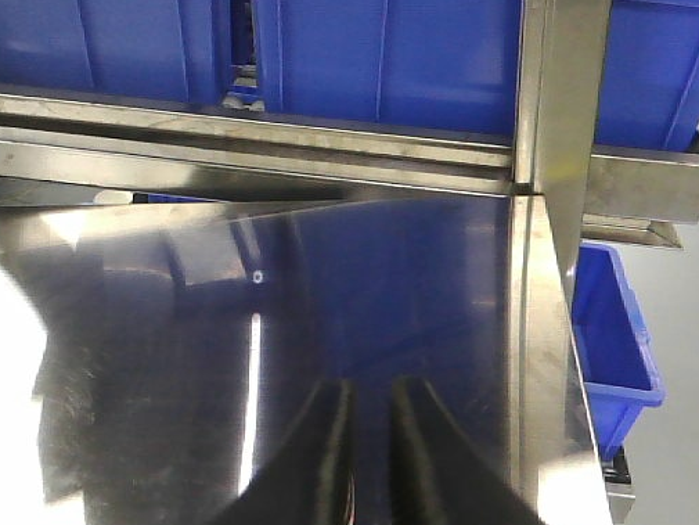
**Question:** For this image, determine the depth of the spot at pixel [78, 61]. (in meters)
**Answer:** 0.712 meters.

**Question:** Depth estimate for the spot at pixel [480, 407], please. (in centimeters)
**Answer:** 43.5 centimeters.

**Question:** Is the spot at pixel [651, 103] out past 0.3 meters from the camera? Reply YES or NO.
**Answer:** YES.

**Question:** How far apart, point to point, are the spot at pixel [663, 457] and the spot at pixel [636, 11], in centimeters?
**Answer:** 95.1 centimeters.

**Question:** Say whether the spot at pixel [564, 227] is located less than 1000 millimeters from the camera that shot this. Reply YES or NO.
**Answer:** YES.

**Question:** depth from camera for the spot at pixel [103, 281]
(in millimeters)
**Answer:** 571 millimeters.

